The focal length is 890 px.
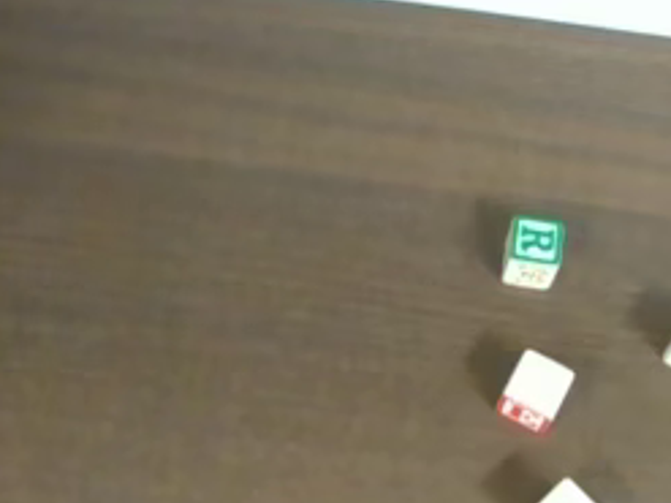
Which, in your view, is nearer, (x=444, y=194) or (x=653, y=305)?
(x=653, y=305)

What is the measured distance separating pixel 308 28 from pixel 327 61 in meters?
0.03

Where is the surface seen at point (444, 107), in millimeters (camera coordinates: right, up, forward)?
(73, 94, 591)

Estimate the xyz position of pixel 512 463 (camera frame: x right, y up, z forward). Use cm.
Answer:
(9.8, -11.7, 47.3)

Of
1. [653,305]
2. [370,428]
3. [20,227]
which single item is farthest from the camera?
[20,227]

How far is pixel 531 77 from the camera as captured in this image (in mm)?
602

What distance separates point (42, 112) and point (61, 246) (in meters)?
0.10

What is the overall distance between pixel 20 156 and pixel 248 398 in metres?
0.22

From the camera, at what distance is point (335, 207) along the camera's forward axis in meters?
0.56

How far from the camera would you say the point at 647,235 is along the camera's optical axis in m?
0.54

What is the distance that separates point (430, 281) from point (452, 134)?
4.26 inches

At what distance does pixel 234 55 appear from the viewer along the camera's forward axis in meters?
0.61

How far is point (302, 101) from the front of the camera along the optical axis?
1.952 feet

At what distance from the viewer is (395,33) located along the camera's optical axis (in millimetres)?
621

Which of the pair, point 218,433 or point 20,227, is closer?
point 218,433

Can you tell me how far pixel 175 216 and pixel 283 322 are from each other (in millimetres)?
98

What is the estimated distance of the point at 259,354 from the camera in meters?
0.51

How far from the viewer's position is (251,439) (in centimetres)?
48.4

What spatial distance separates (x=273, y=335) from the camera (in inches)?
20.22

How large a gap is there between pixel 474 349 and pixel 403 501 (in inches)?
3.89

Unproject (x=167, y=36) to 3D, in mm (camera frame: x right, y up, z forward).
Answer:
(-110, 142, 622)

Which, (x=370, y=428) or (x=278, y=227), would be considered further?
(x=278, y=227)

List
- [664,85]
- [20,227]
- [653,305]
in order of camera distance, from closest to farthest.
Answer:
[653,305] < [20,227] < [664,85]
